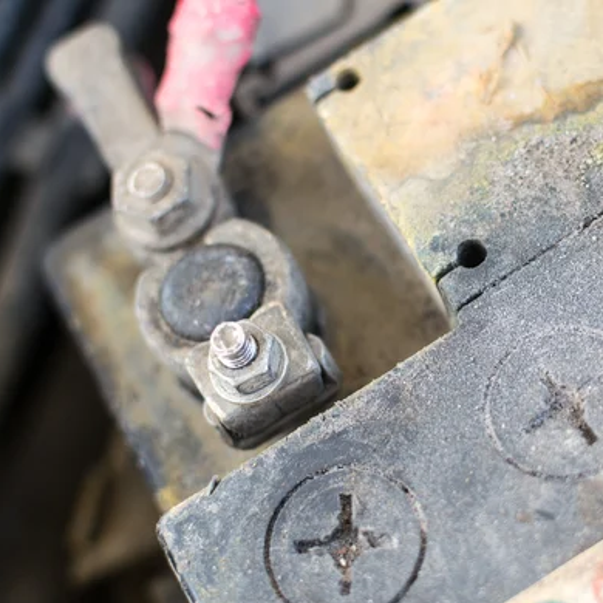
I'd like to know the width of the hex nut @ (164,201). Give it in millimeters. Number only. 16
